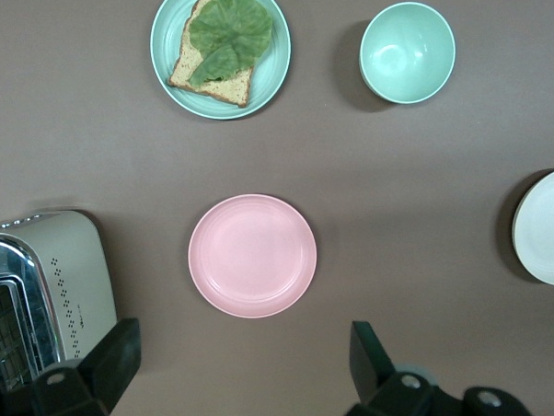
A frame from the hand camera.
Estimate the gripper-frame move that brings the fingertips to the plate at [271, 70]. right by 1.3 cm, up by 22.8 cm, forward by 38.0 cm
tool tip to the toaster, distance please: 33.1 cm
